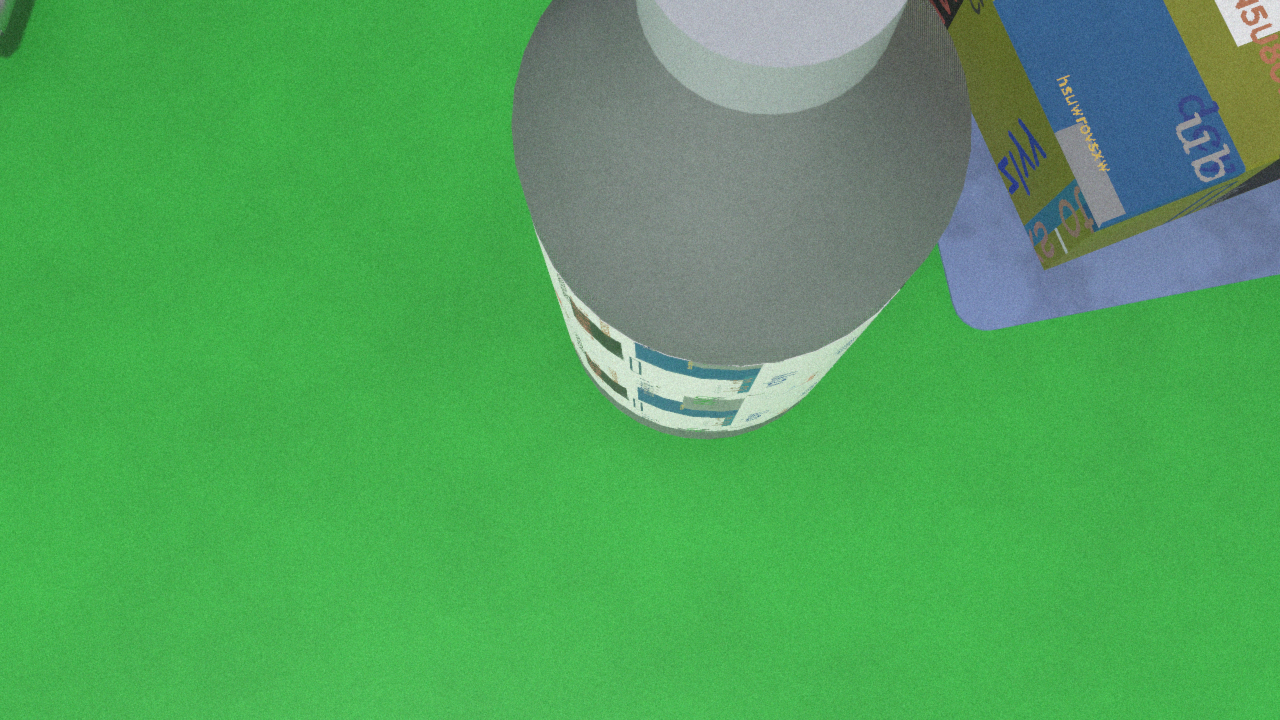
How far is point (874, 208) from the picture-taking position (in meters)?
0.16

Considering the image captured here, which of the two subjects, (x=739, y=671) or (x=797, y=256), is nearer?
(x=797, y=256)

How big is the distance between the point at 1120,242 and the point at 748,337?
0.17m

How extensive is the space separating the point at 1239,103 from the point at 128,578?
0.27 metres

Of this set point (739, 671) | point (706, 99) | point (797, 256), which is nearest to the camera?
point (706, 99)

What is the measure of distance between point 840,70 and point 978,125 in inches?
7.48

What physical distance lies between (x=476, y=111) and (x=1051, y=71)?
136 mm

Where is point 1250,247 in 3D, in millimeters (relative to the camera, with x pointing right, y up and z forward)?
(148, 27, 303)

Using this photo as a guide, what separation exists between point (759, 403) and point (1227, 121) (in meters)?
0.12

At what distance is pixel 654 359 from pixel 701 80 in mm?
74

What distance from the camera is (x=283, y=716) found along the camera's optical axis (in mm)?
287

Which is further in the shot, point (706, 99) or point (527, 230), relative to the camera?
point (527, 230)

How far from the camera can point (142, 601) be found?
29.1cm

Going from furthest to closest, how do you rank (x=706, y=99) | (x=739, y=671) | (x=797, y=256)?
1. (x=739, y=671)
2. (x=797, y=256)
3. (x=706, y=99)

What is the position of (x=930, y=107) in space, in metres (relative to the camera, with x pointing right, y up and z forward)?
(0.038, 0.033, 0.164)

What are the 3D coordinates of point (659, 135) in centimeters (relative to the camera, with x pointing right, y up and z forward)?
(0.2, 2.7, 15.2)

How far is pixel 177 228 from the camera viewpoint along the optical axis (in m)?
0.31

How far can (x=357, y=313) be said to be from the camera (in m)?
0.30

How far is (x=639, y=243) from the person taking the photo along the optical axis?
0.17m

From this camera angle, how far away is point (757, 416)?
0.27 meters

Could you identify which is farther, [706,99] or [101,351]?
[101,351]

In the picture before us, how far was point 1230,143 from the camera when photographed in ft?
0.88

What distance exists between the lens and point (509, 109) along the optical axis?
0.31m
